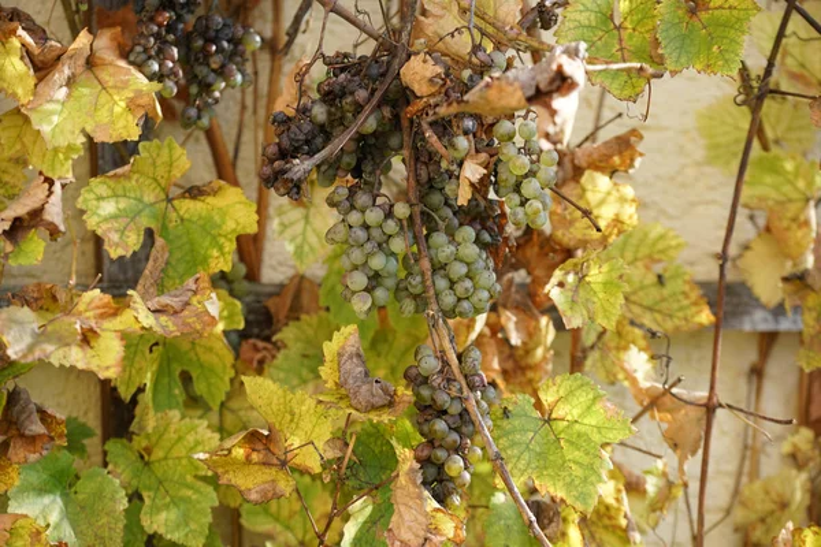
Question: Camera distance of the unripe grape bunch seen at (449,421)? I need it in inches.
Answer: 35.0 in

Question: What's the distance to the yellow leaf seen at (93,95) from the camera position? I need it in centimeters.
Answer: 98.2 cm

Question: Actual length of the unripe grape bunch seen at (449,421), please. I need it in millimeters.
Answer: 102 mm

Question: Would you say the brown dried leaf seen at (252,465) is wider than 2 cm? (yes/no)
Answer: yes

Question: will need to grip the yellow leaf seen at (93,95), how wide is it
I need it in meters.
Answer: 0.082 m

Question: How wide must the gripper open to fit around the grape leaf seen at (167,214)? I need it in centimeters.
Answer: 10.5 cm

